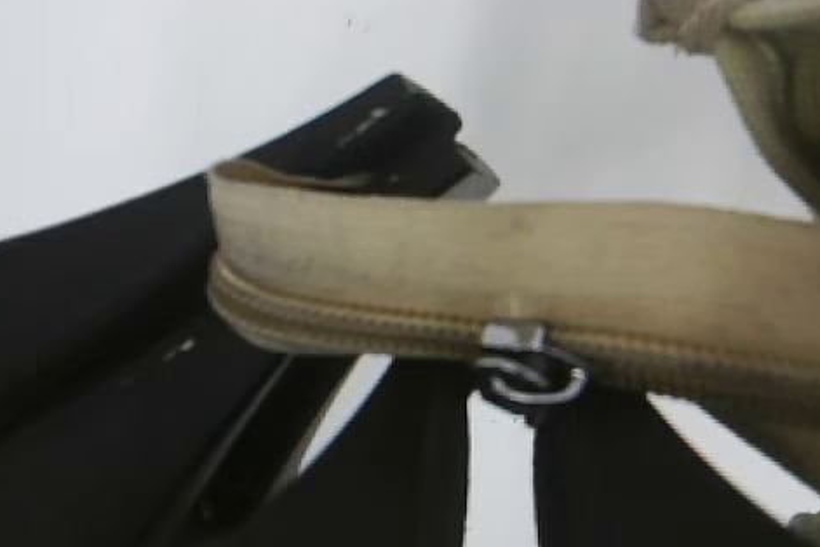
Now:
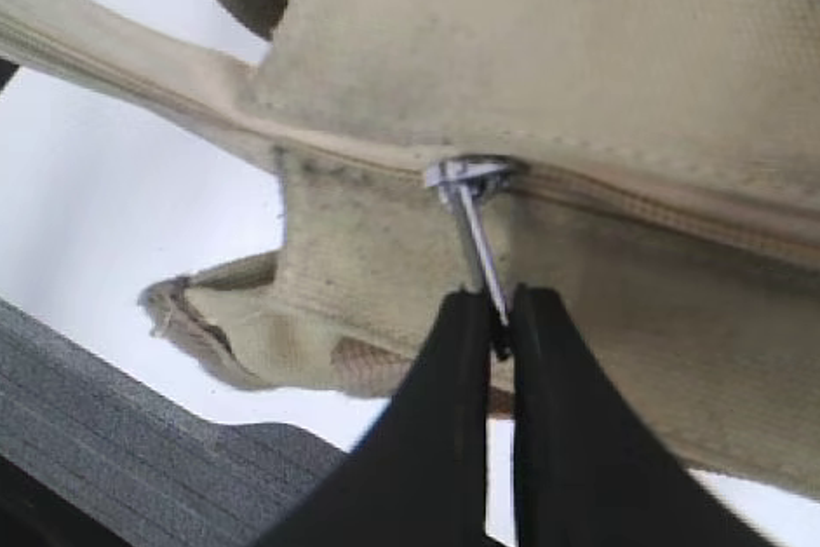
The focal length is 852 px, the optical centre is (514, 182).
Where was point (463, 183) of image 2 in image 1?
out of view
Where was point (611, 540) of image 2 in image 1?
on the gripper
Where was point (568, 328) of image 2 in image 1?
on the gripper
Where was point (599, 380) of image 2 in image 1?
on the gripper
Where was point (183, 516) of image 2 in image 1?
out of view
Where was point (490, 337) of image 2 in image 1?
on the gripper
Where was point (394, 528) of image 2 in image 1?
on the gripper
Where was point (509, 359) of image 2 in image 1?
on the gripper
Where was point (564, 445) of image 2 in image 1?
on the gripper
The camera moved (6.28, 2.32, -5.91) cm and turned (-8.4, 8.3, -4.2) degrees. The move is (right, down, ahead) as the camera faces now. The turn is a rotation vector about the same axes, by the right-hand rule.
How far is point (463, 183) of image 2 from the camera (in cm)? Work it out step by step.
Match in image 1: out of view, so can't triangulate
Depth: about 12.3 cm
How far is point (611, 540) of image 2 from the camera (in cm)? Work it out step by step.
Match in image 1: it moves with the camera, so can't triangulate
Depth: about 6.5 cm
